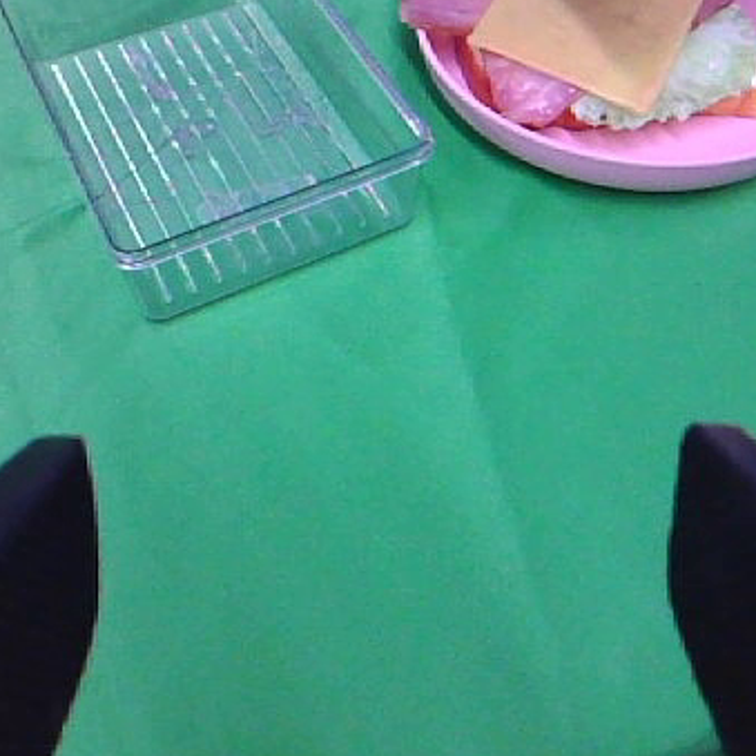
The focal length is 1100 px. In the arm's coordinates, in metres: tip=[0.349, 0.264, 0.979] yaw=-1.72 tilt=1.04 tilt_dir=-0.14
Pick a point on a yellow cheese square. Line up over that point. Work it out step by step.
Yellow cheese square: at (598, 23)
Spot straight below the gripper: below the image
Offset right in the image ≈ 0.100 m
Offset up in the image ≈ 0.324 m
Image right, in the arm's axes = (cos(yaw), sin(yaw)) = (cos(-1.72), sin(-1.72)) = (-0.149, -0.989)
Image up, in the arm's axes = (-sin(yaw), cos(yaw)) = (0.989, -0.149)
Move = offset right × image right + offset up × image up = 0.100 × (-0.149, -0.989) + 0.324 × (0.989, -0.149) = (0.306, -0.147) m
New position = tip + move = (0.349, 0.264) + (0.306, -0.147) = (0.655, 0.117) m
Length of the move = √(0.306² + (-0.147)²) = 0.339 m
Lined up before the move (within 0.02 m)? 0.339 ≥ 0.02, so no
